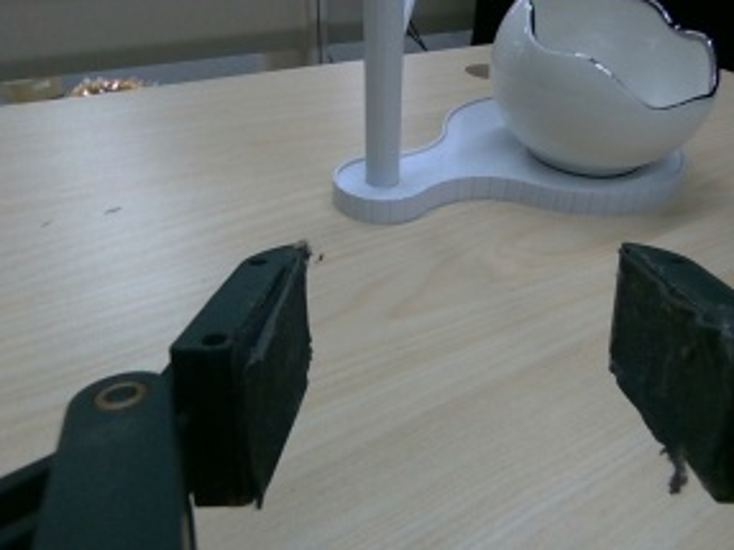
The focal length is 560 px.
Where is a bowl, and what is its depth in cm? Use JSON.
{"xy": [604, 78], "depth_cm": 28.5}
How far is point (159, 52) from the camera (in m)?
1.50
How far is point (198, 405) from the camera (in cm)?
6.8
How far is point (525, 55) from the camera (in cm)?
30.7
